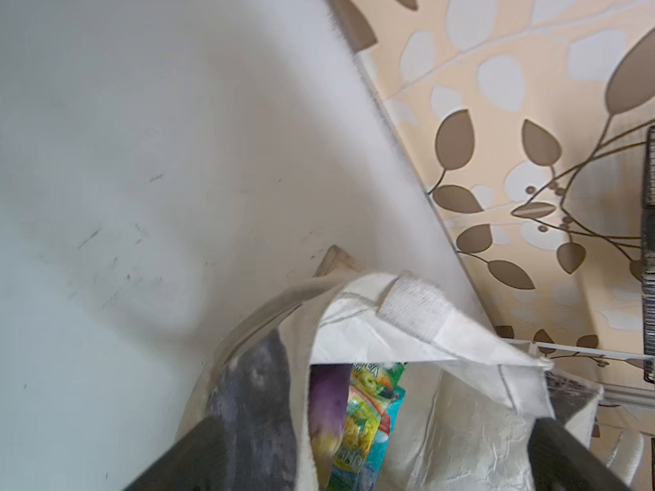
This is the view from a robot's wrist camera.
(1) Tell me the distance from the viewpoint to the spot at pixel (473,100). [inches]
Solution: ~19.2 in
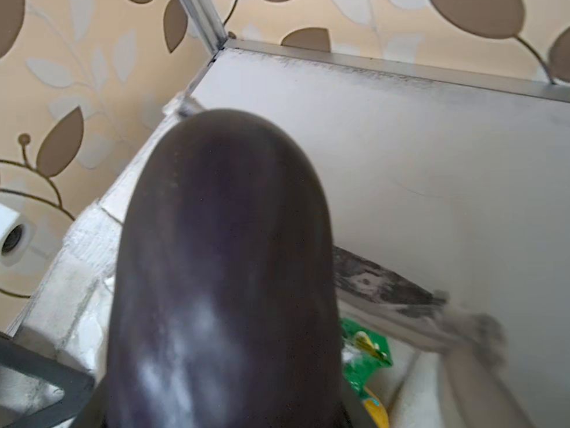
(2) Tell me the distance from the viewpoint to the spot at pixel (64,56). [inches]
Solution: ~20.0 in
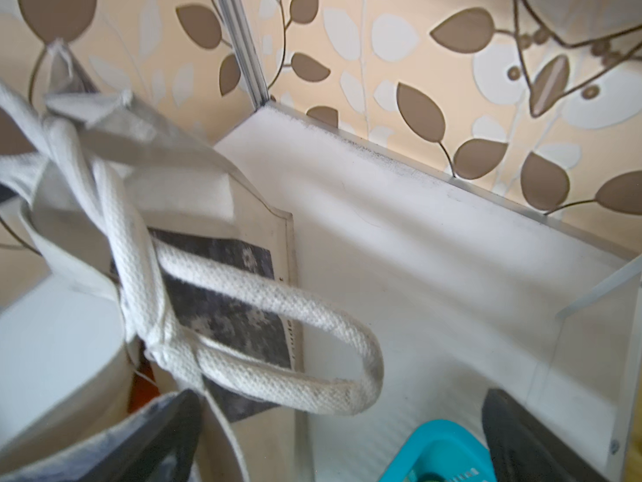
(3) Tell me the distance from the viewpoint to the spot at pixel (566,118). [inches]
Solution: ~14.1 in
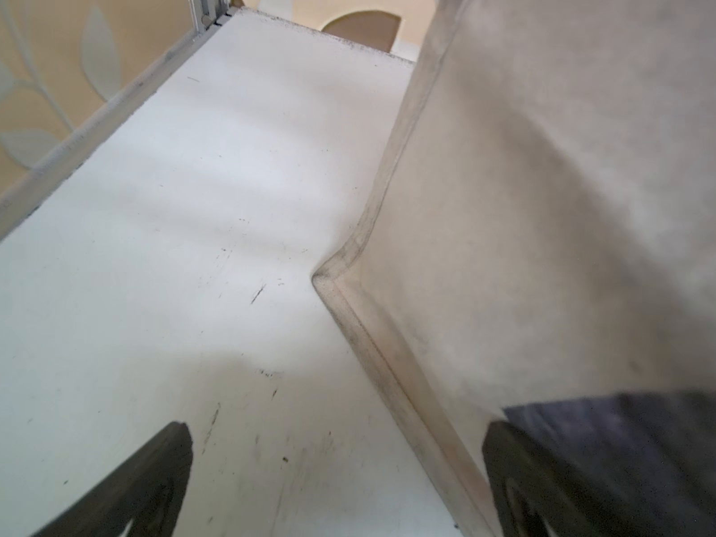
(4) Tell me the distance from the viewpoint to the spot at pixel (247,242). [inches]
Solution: ~7.6 in
